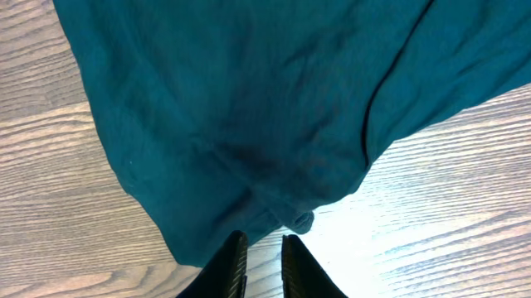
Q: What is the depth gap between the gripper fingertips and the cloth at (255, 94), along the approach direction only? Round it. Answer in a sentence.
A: Measured along the approach axis, the fingertips are short of the cloth at (255, 94) by 5 in.
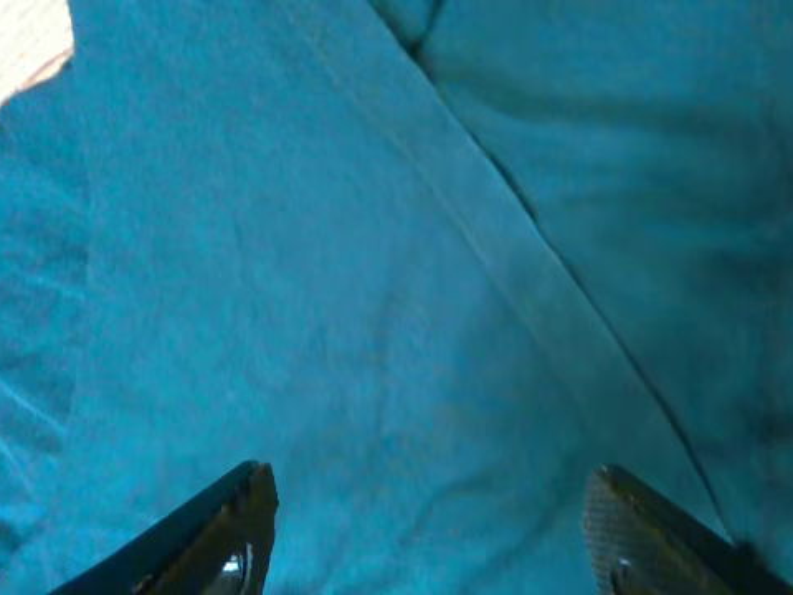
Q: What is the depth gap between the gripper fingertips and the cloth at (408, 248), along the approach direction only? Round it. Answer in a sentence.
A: Measured along the approach axis, the fingertips are short of the cloth at (408, 248) by 4 in.
